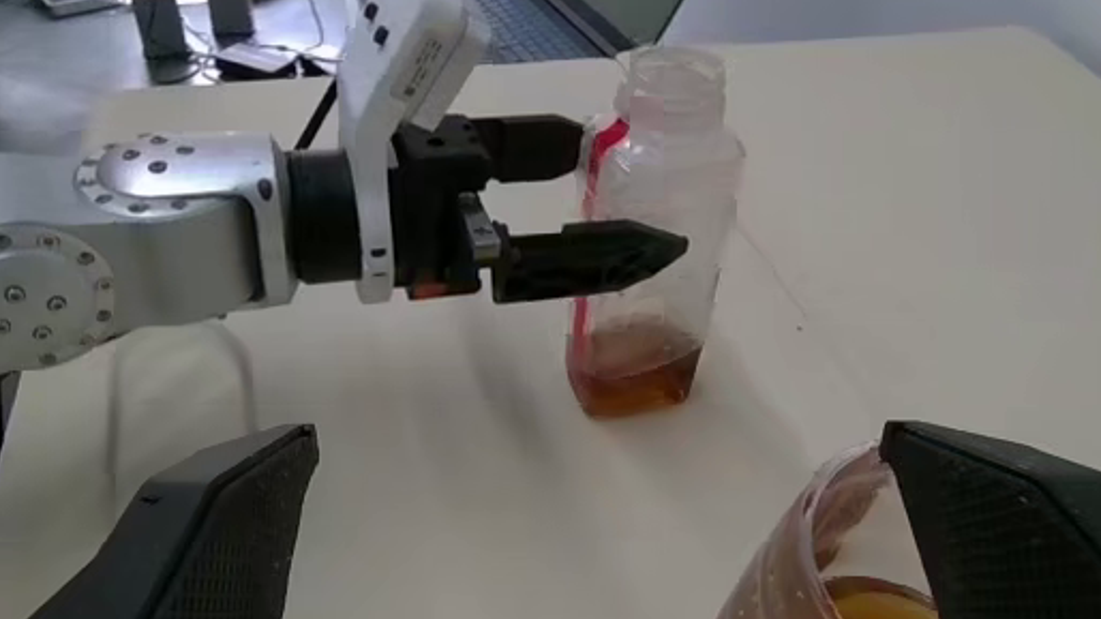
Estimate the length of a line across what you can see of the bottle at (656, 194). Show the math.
Real size ~ 15.7 cm
Opposite edges: (618, 416), (682, 49)
Size in pixels = sqrt((682 - 618)**2 + (416 - 49)**2) = 373 px
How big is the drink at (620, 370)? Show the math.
Real size ~ 5.8 cm
Opposite edges: (570, 381), (700, 354)
Size in pixels = sqrt((700 - 570)**2 + (381 - 354)**2) = 133 px
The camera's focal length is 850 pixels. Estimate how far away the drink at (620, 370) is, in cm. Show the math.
Distance from the camera = focal length * real size / size in pixels = 850 * 5.8 / 133 = 37.1 cm
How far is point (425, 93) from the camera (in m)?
0.257
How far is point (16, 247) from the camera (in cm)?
24.1
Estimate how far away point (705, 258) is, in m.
0.331
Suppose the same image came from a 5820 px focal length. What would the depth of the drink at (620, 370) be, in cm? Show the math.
Distance from the camera = focal length * real size / size in pixels = 5820 * 5.8 / 133 = 253.8 cm
